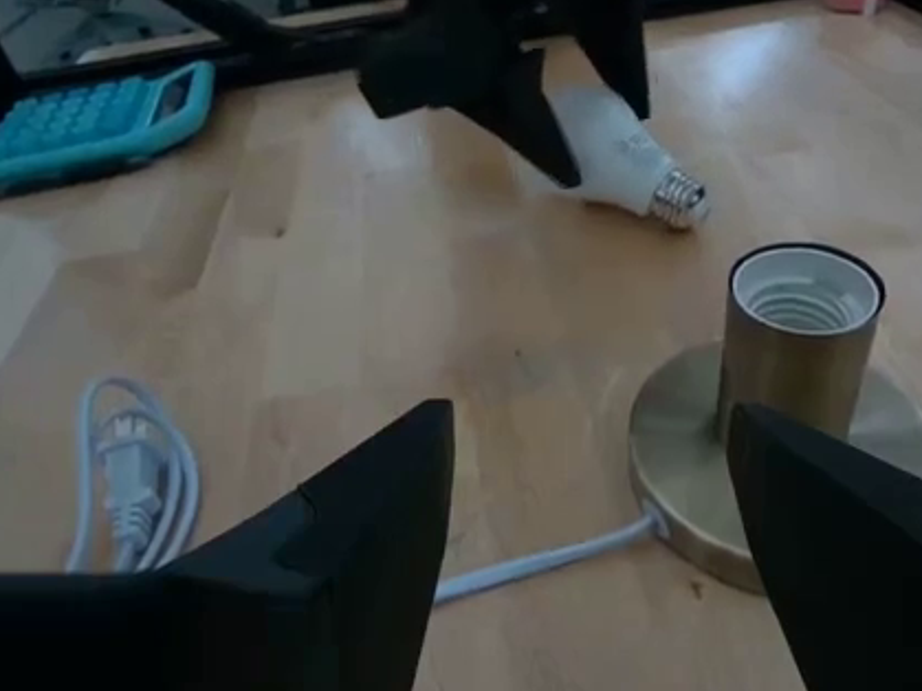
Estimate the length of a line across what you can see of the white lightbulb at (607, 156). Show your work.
Physical size ≈ 8.6 cm
Edges: (554, 98), (669, 225)
Apparent size = √((669 - 554)² + (225 - 98)²) = 171 px
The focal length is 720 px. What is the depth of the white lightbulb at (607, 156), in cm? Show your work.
Distance from the camera = focal length × physical size / apparent size = 720 × 8.6 / 171 = 36.2 cm
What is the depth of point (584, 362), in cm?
29.6
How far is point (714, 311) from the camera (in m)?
0.31
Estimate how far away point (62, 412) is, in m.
0.31
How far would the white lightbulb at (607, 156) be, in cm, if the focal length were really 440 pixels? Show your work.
Distance from the camera = focal length × physical size / apparent size = 440 × 8.6 / 171 = 22.1 cm
